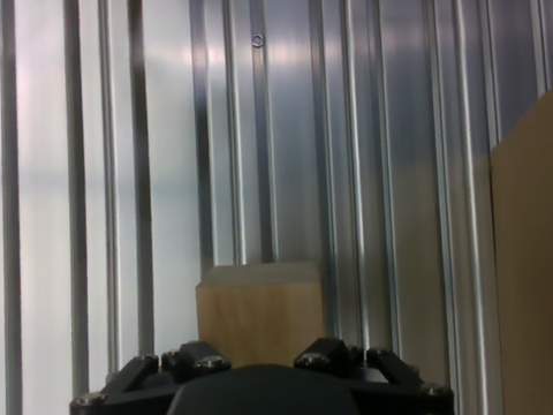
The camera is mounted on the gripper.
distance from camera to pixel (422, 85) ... 0.359 meters.
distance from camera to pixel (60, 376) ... 0.324 meters.
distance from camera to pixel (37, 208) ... 0.328 meters.
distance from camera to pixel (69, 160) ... 0.331 meters.
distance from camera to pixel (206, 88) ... 0.343 meters.
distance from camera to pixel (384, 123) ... 0.355 meters.
